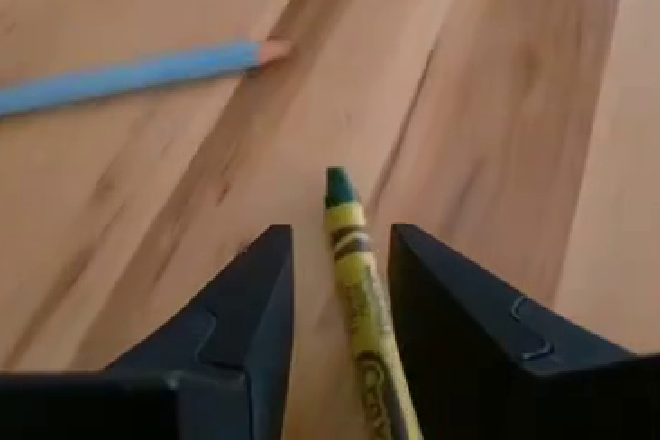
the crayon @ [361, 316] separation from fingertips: 0.020 m.
